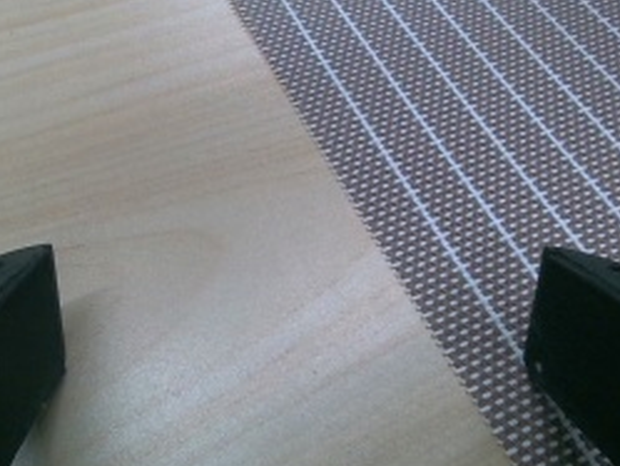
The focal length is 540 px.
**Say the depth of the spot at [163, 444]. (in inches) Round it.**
The spot at [163, 444] is at a depth of 4 in.

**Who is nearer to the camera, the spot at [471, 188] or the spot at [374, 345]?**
Of the two, the spot at [471, 188] and the spot at [374, 345], the one nearest the camera is the spot at [374, 345].

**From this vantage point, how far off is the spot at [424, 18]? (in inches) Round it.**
From the lens, the spot at [424, 18] is about 6 in away.

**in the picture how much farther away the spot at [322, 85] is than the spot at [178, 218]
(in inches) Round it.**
In this image, the spot at [322, 85] is behind the spot at [178, 218] by roughly 1 in.

